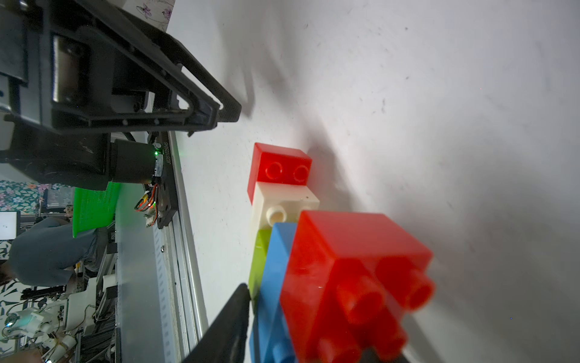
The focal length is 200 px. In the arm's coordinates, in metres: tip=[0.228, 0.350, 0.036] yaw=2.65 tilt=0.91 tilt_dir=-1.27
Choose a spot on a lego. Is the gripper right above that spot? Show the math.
Lego: pixel (281, 164)
Where the gripper would land: (290, 297)
Gap right in the image: about -0.007 m
Gap up in the image: about 0.060 m
Image right, in the arm's axes = (cos(yaw), sin(yaw)) = (cos(2.65), sin(2.65)) = (-0.882, 0.472)
Image up, in the arm's axes = (-sin(yaw), cos(yaw)) = (-0.472, -0.882)
Move = gap right * image right + gap up * image up = -0.007 * (-0.882, 0.472) + 0.060 * (-0.472, -0.882) = (-0.022, -0.056) m
Target = tip + move = (0.228, 0.350) + (-0.022, -0.056) = (0.206, 0.294) m
Length of the move = sqrt((-0.022)^2 + (-0.056)^2) = 0.060 m
Lined up (within 0.02 m)? 0.060 >= 0.02, so no
